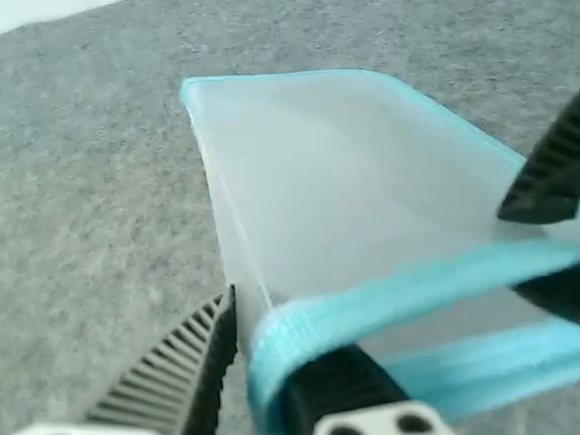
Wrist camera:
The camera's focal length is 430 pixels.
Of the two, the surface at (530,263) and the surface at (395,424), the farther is the surface at (530,263).
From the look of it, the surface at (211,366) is nine centimetres from the camera.
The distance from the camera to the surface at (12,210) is twenty-three centimetres.
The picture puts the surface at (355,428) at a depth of seven centimetres.
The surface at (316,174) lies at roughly eighteen centimetres from the camera.
